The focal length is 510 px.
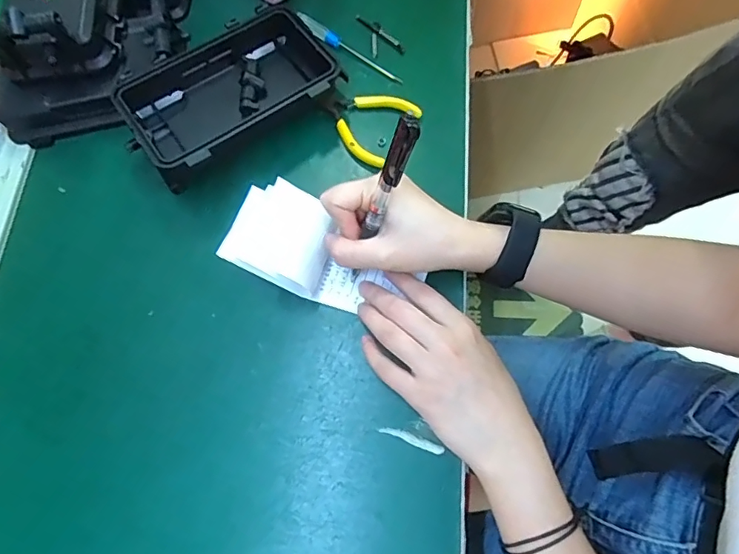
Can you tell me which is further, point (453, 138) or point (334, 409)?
point (453, 138)

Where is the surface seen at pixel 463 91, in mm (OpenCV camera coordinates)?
(86, -170, 477)

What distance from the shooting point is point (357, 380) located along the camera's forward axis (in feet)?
1.27

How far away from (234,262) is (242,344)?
0.228 feet

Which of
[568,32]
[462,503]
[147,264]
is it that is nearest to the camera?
[462,503]

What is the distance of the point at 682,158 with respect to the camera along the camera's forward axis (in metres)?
0.58

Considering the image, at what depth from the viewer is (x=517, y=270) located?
38.5 cm

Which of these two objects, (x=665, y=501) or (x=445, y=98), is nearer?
(x=665, y=501)

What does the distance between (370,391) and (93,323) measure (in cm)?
23.5

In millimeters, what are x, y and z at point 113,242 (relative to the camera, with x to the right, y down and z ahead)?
(-222, -30, 437)

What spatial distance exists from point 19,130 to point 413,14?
1.277 feet

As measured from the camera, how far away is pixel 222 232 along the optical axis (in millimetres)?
436

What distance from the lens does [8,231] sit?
44.2 centimetres

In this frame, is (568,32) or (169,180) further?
(568,32)

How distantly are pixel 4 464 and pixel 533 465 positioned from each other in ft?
1.29

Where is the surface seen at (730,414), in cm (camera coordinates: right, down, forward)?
(28.8, 11.0, 41.0)

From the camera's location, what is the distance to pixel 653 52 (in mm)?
732

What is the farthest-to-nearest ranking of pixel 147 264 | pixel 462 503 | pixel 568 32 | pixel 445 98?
pixel 568 32 → pixel 445 98 → pixel 147 264 → pixel 462 503

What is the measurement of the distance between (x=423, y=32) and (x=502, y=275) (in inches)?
10.37

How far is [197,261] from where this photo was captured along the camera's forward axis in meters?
0.43

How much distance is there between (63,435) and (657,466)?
0.46 metres

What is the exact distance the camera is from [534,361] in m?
0.53

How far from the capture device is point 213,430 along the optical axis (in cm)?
38.3
